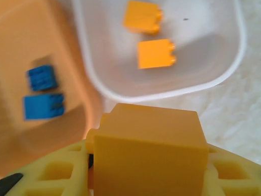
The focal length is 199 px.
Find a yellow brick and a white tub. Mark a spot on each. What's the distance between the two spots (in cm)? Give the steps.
Yellow brick: pixel (148, 148), depth ≈ 6.0 cm
White tub: pixel (233, 30), depth ≈ 20.1 cm
Gap across the image ≈ 11.4 cm
Depth gap = 20.1 - 6.0 = 14.1 cm
Distance = √(gap across the image² + depth gap²) = √(11.4² + 14.1²) = 18.1 cm
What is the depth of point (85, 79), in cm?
23.3
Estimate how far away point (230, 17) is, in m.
0.20
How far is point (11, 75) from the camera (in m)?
0.30
